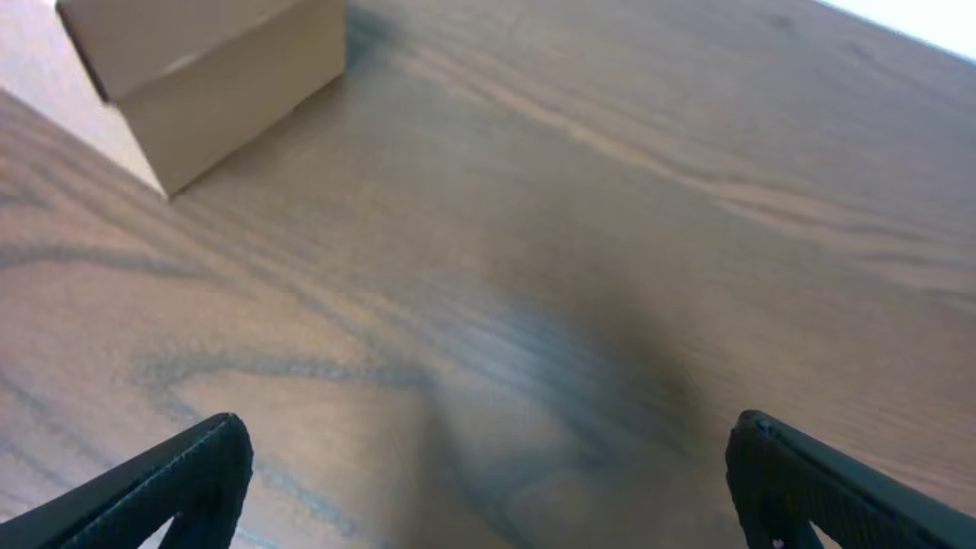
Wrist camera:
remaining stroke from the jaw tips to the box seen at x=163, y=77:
13.6 centimetres
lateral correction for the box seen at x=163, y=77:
Left
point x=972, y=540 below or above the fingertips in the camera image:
Below
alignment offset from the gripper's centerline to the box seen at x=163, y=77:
12.8 centimetres left, 6.1 centimetres up
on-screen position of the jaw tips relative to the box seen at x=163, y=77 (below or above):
Below
